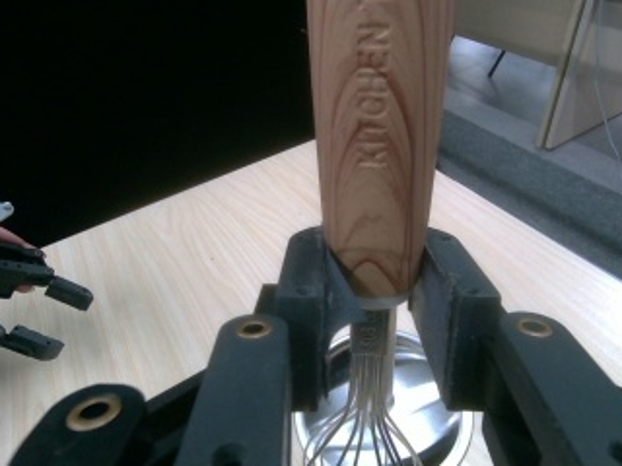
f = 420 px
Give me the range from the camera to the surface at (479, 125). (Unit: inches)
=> Approx. 69.9 in
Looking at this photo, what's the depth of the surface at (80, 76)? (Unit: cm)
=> Approx. 70.2 cm
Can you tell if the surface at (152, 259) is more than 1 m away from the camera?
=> No
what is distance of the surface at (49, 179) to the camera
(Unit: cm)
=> Approx. 75.5 cm
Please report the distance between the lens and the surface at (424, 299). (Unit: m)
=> Approx. 0.092 m
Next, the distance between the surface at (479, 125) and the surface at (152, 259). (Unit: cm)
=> Approx. 163.2 cm
